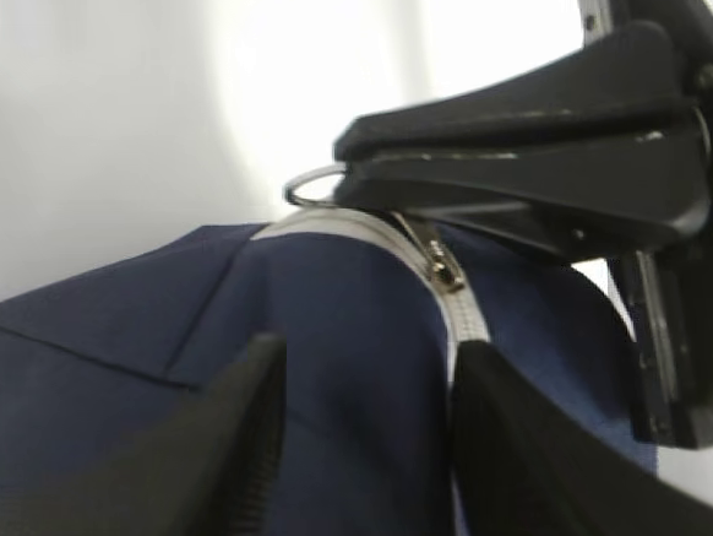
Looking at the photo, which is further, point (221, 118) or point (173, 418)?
point (221, 118)

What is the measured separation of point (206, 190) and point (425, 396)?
202 millimetres

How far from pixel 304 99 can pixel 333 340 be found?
0.728ft

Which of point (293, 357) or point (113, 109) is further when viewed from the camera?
point (113, 109)

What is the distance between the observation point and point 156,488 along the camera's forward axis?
0.220ft

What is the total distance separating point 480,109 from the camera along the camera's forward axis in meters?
0.12

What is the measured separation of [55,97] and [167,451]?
216 millimetres

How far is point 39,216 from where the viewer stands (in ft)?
0.81

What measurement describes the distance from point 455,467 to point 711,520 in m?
0.06

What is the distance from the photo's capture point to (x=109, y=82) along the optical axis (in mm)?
263

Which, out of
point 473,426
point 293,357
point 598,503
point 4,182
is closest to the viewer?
point 598,503

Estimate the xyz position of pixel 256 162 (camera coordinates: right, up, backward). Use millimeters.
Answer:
(-53, 56, -320)

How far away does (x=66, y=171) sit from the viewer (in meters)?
0.25

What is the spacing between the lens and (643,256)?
155 millimetres

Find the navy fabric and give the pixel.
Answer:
(158, 339)

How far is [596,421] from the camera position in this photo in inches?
6.16

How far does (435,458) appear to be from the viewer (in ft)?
0.43

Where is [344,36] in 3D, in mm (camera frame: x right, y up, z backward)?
(-7, 138, -355)
